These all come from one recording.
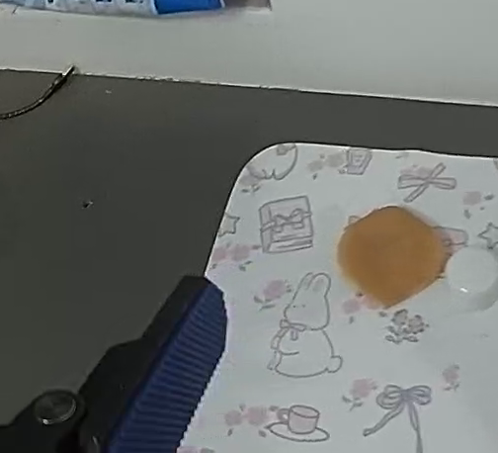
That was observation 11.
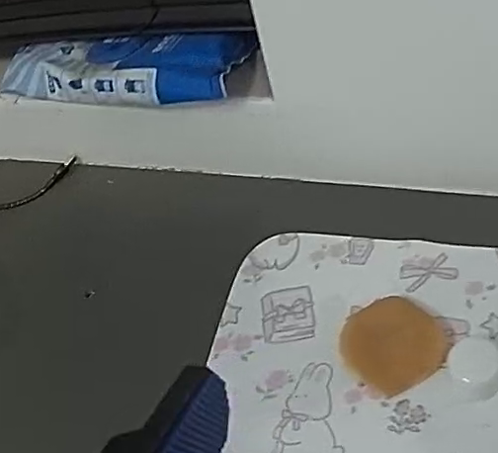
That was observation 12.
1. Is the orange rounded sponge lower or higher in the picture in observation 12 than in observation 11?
lower
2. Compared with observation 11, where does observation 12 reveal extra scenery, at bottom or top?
top
